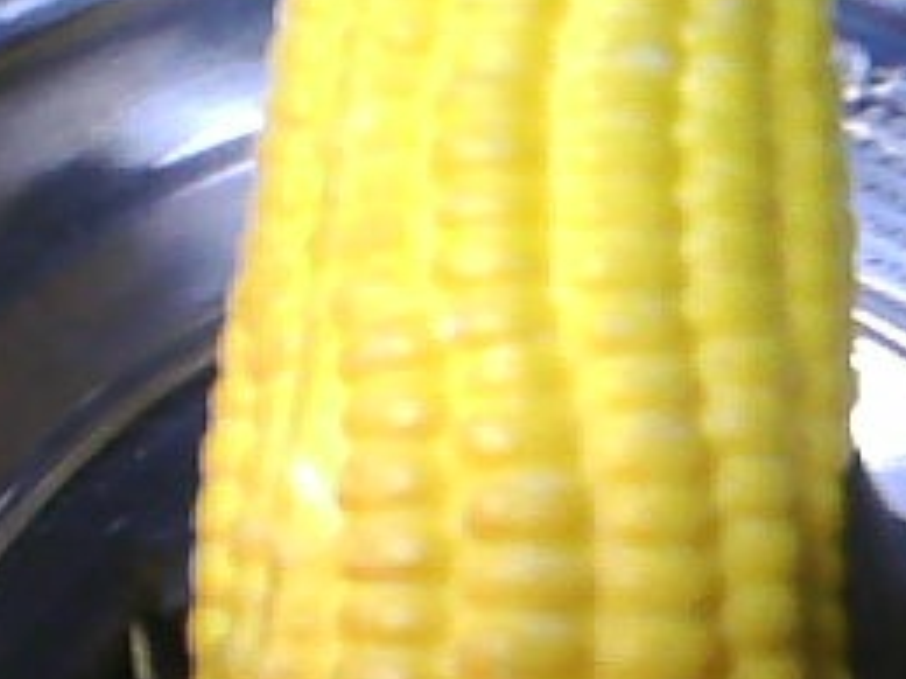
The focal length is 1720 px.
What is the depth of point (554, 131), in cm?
10.5
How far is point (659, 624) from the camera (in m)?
0.09
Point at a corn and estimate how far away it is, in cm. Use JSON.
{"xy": [519, 631], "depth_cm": 9.3}
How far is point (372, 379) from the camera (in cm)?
9.9
